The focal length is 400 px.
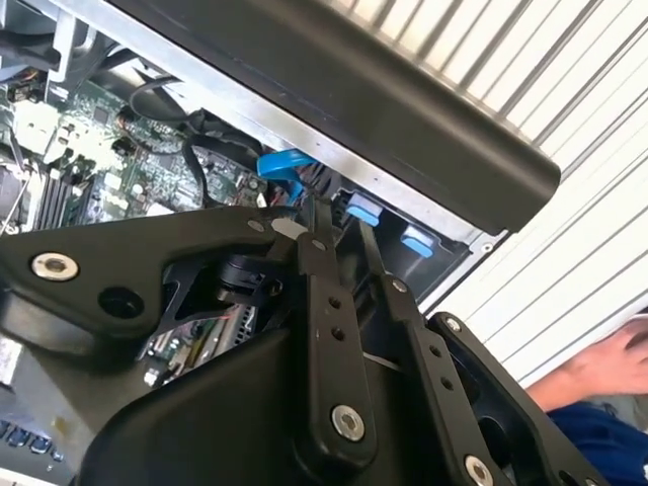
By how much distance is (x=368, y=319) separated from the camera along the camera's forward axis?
0.397ft

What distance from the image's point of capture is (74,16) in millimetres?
152

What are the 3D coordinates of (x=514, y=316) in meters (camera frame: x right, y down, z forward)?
(0.204, 0.080, 0.423)

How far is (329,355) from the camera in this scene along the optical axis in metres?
0.079

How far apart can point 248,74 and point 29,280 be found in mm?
111

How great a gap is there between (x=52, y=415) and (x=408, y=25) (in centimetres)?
30.2

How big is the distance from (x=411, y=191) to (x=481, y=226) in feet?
0.117

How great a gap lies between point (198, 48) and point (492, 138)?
0.386ft

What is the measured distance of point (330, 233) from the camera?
135mm

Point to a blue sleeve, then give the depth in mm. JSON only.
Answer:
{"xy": [576, 430], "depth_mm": 688}

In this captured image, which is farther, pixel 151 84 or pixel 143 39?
pixel 151 84

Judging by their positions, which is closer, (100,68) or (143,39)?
(143,39)

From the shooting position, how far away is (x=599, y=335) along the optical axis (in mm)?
429

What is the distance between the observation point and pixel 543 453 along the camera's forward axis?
0.083 meters

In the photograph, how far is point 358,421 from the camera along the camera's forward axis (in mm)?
68

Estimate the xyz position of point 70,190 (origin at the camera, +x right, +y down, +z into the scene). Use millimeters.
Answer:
(-215, -43, 339)

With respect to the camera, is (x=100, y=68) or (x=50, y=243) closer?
(x=50, y=243)

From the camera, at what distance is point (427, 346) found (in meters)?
0.097
